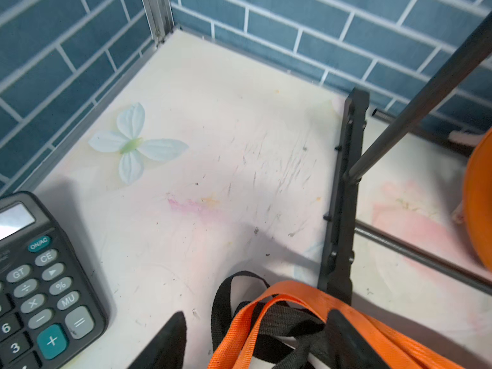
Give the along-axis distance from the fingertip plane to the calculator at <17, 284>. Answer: 0.066 meters.
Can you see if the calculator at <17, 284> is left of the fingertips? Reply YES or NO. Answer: YES.
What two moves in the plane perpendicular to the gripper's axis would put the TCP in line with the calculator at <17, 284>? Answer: 0.203 meters to the left and 0.059 meters down.
